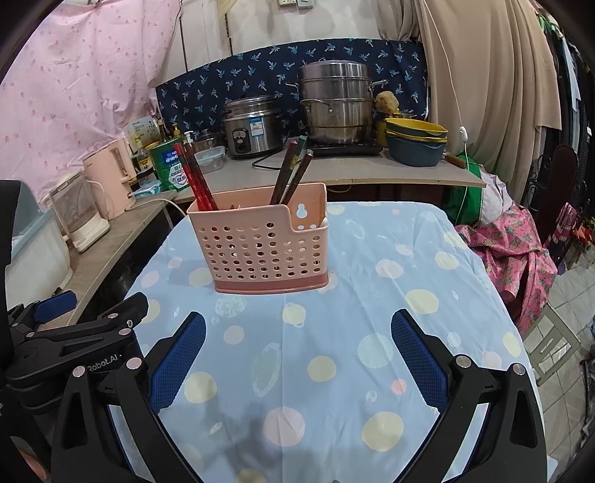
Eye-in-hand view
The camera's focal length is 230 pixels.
What distance separates the surface at column 353, row 301 from the camera (millimetres)? About 322 millimetres
What is the depth value of the surface at column 310, row 110 (millimetres)? About 720 millimetres
The surface at column 430, row 175 — depth (millimetres)? About 624 millimetres
If I'm looking through this camera, how far away is the surface at column 257, row 86 (millimetres)? About 912 millimetres
How far back from the lens is the surface at column 232, row 125 (millimetres)? About 803 millimetres
